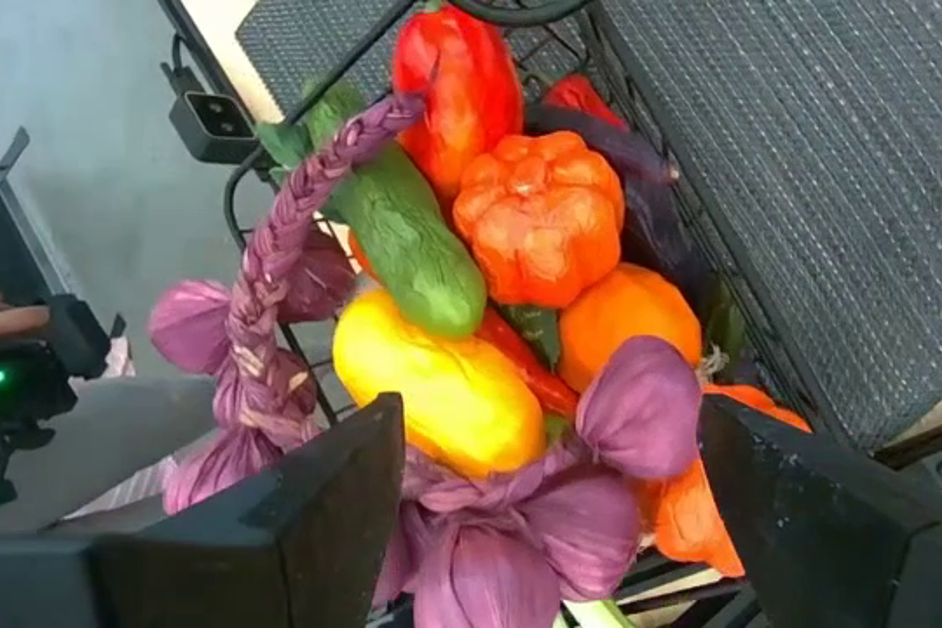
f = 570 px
How far ahead along the tool axis is the yellow pepper at column 442, row 374 from the TCP in millimeters? Digits only.
105
Should the TCP slide left or right to align with the yellow pepper at column 442, row 374?
left
